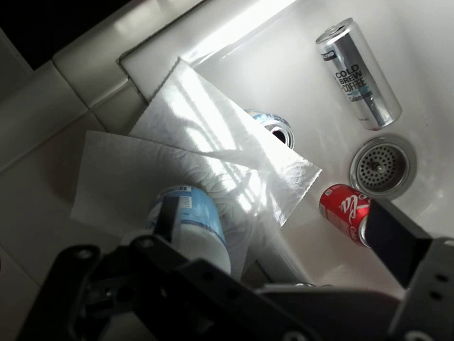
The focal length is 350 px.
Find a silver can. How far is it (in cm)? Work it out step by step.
Position in the image: (358, 76)
Edge pixels: (331, 27), (383, 127)
Span in the image = sqrt((383 - 331)^2 + (127 - 27)^2) = 113 px
Actual span: about 16.5 cm
Distance = focal length * actual span / span in the image = 350 * 16.5 / 113 = 51.1 cm
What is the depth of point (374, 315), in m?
0.09
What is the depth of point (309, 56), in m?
0.50
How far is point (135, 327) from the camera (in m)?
0.38
